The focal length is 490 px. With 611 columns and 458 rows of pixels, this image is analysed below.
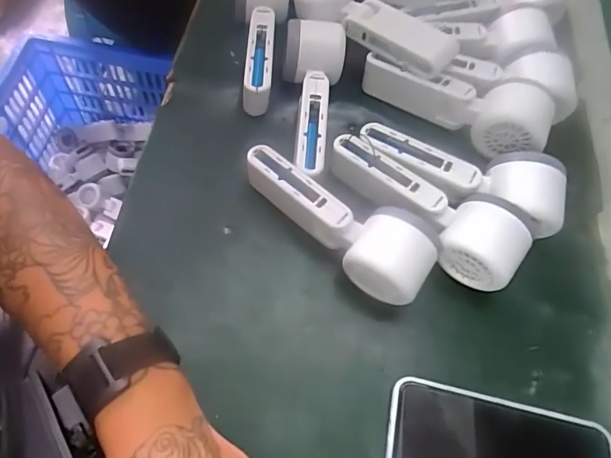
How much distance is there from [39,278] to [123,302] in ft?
0.178

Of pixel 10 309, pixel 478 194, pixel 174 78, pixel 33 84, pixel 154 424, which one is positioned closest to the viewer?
pixel 154 424

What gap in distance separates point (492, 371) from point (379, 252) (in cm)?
12.5

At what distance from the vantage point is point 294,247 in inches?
15.94

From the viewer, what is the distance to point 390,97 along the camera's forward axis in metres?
0.464

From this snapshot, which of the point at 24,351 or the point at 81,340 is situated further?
the point at 24,351

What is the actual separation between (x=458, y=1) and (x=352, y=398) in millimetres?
380

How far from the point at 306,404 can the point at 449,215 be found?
0.581ft

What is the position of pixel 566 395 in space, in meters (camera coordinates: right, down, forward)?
(0.183, 0.116, 0.379)

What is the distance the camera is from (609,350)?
0.390m

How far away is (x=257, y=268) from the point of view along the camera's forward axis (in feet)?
1.308

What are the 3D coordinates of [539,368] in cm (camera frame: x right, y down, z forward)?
(16.9, 10.1, 38.9)

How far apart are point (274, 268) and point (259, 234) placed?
0.032m

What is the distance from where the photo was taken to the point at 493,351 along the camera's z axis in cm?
39.2

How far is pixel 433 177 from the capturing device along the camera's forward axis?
405mm

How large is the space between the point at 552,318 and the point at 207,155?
1.028 feet

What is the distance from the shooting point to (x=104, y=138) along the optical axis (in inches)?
38.26

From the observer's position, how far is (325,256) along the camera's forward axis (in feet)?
1.317

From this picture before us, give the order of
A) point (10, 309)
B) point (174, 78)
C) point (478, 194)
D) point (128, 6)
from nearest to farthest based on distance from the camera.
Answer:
point (10, 309), point (478, 194), point (174, 78), point (128, 6)

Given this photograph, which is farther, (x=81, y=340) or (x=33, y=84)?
(x=33, y=84)

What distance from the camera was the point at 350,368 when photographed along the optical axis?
371 millimetres

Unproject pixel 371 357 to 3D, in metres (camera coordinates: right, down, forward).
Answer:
(0.046, 0.093, 0.375)

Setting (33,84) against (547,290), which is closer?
(547,290)
